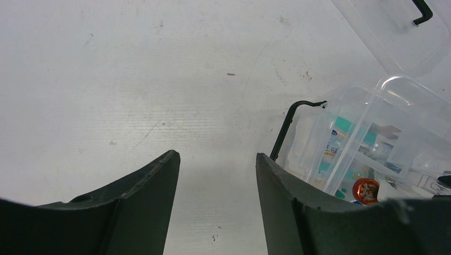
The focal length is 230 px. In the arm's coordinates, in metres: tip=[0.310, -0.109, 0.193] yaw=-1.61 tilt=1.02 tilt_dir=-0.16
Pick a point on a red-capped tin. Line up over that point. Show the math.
Red-capped tin: pixel (365, 188)
Spot straight below the gripper: (196, 157)
Offset right in the picture ≈ 0.159 m
Offset up in the picture ≈ -0.030 m
Picture right, in the arm's axes = (cos(yaw), sin(yaw)) = (cos(-1.61), sin(-1.61)) = (-0.039, -0.999)
Picture up, in the arm's axes = (-sin(yaw), cos(yaw)) = (0.999, -0.039)
Move = offset right * picture right + offset up * picture up = 0.159 * (-0.039, -0.999) + (-0.030) * (0.999, -0.039) = (-0.036, -0.158) m
Target = tip + move = (0.310, -0.109) + (-0.036, -0.158) = (0.274, -0.267) m
Length of the move = sqrt((-0.036)^2 + (-0.158)^2) = 0.162 m
Lined up already (within 0.02 m)? 0.162 >= 0.02, so no
